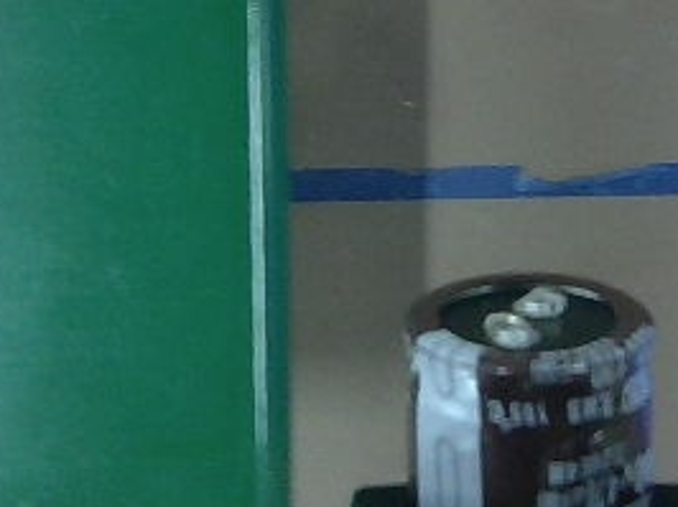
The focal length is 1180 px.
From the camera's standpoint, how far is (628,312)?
14.2cm

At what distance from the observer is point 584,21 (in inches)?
13.42

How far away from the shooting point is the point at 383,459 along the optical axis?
15.06 inches

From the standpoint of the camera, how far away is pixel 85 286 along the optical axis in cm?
28.8

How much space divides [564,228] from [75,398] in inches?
5.99

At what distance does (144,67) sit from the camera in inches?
10.76

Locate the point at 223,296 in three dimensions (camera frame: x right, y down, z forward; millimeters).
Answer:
(-27, 10, 288)

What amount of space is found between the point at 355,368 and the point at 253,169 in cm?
11.2

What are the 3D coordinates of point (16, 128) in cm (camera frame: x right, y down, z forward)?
(-7.4, -2.9, 27.8)

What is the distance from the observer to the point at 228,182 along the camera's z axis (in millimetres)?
280

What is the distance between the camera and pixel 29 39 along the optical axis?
0.272 meters

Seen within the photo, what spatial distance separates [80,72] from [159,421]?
0.086 meters

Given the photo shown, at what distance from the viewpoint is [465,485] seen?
5.36 inches

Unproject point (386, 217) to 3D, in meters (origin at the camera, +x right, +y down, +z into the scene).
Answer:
(0.014, -0.011, 0.359)

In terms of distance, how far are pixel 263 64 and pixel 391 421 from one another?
0.482 ft

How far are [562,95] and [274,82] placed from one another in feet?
0.357

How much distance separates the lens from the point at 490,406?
0.132 meters

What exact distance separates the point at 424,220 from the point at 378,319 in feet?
0.114
